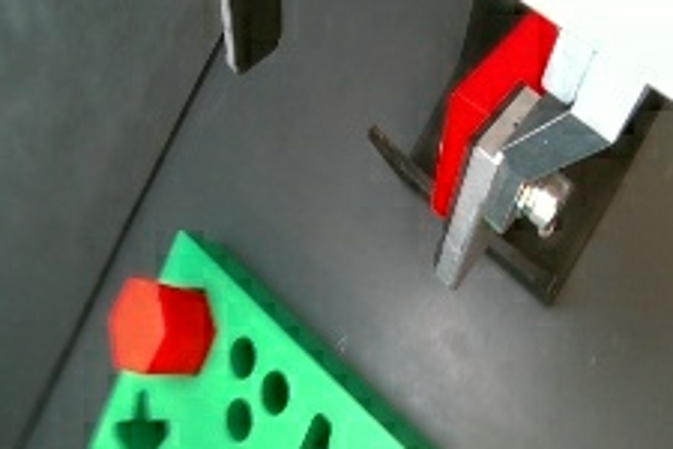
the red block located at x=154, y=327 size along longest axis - 7.0 cm
